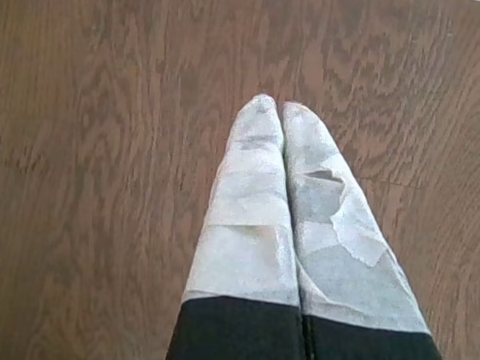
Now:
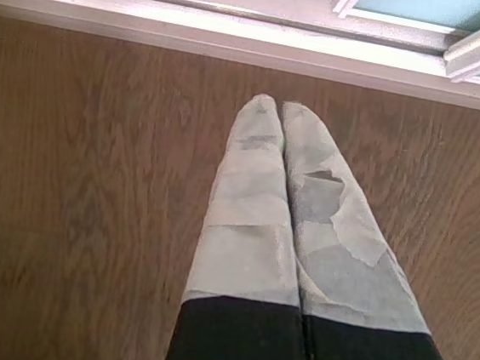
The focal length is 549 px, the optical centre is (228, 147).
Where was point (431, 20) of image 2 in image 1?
out of view
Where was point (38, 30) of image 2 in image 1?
out of view
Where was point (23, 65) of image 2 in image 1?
out of view
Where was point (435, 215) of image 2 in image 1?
[444, 105]
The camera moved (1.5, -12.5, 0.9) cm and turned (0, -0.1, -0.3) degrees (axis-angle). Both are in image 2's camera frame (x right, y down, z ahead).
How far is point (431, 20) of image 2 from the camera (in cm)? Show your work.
In image 1: out of view, so can't triangulate
Depth: about 51.8 cm
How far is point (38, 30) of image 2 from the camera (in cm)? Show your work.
In image 1: out of view, so can't triangulate
Depth: about 61.2 cm
